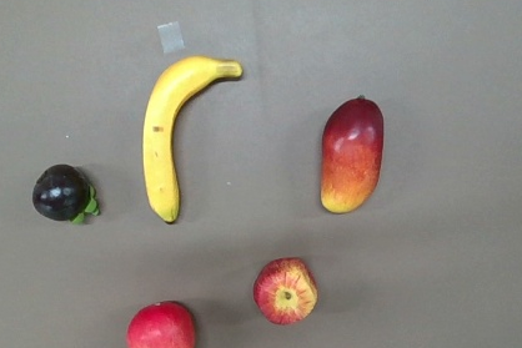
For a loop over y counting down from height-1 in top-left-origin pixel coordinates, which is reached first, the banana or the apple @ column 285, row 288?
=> the apple
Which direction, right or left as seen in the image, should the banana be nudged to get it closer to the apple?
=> right
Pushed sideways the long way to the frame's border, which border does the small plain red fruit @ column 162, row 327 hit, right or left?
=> right
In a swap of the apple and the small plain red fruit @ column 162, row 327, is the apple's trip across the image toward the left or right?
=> left
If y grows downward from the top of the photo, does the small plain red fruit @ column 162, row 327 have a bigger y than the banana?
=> yes
